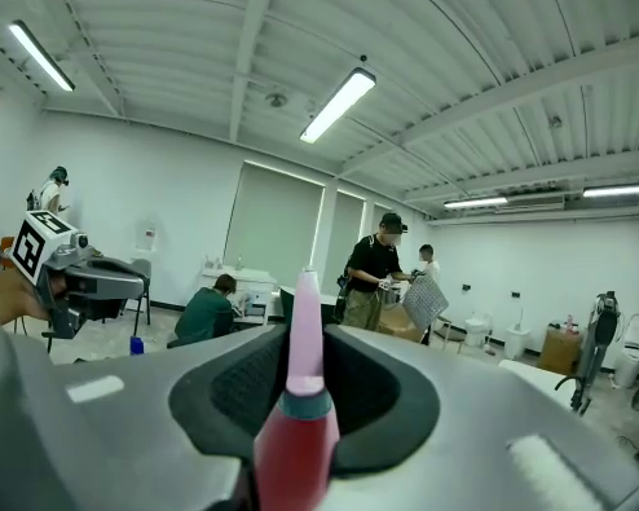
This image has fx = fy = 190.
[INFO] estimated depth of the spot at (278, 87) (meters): 1.38
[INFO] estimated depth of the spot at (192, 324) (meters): 1.73
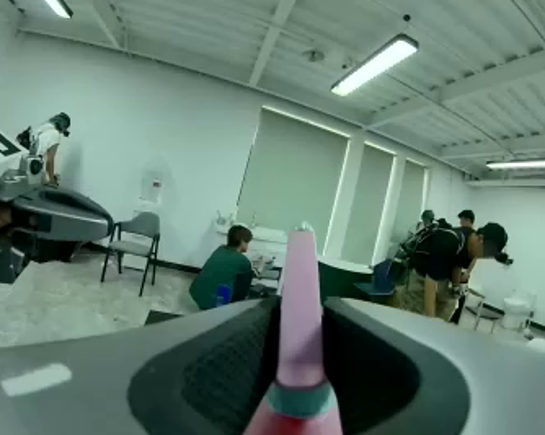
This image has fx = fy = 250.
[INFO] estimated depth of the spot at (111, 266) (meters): 2.90
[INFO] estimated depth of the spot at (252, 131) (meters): 3.49
